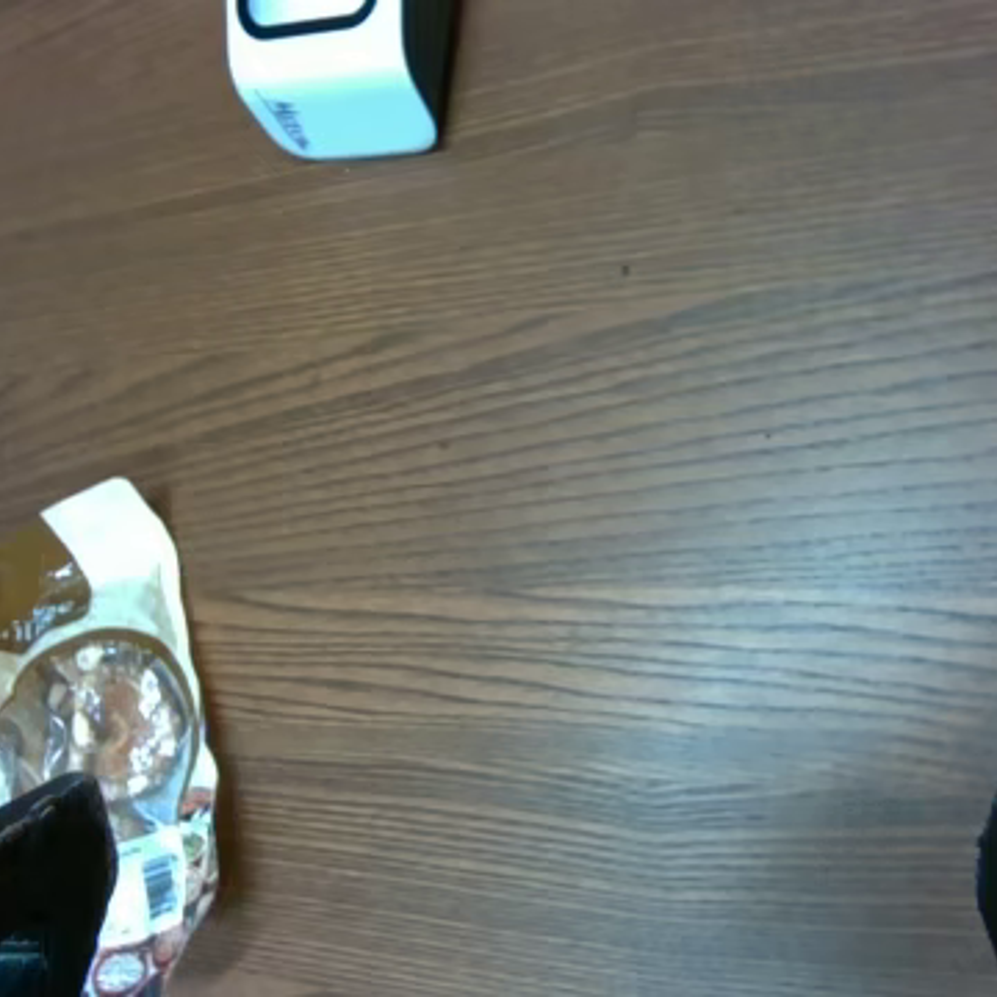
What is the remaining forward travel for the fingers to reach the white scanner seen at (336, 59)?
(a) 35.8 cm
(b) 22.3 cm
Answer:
(a) 35.8 cm
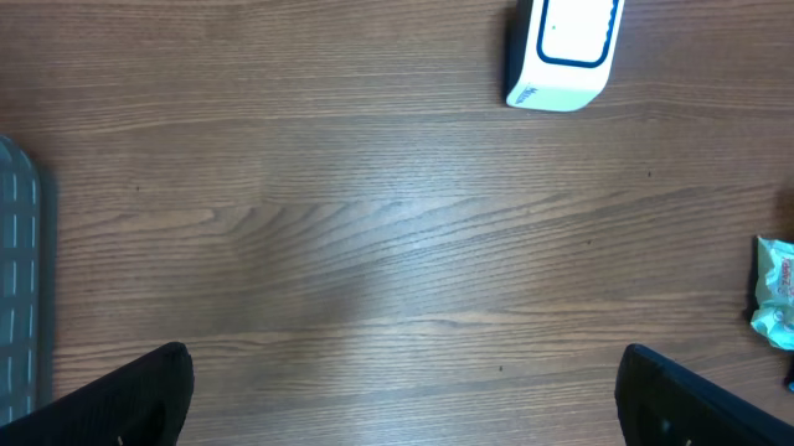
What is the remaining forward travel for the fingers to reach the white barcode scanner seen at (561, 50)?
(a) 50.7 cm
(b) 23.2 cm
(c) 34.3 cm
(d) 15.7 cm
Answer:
(c) 34.3 cm
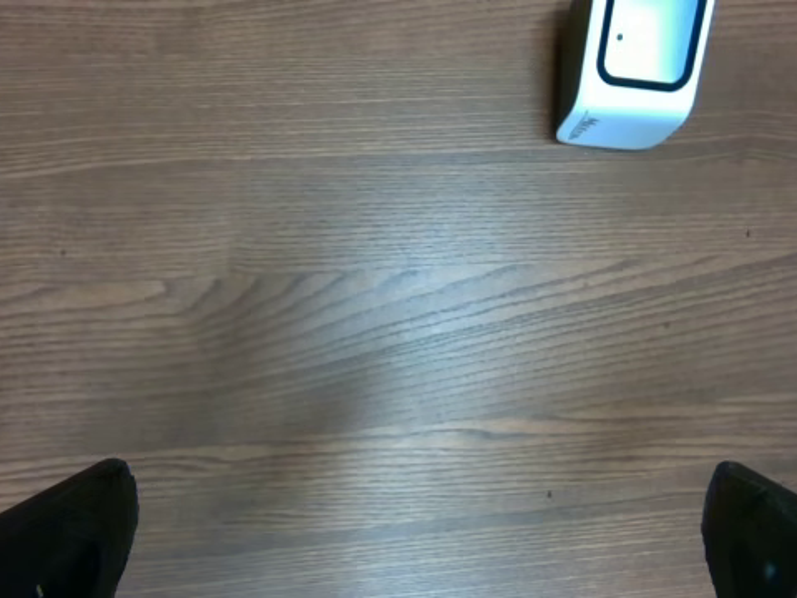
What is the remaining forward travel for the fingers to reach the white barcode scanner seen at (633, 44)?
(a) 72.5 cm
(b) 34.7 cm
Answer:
(b) 34.7 cm
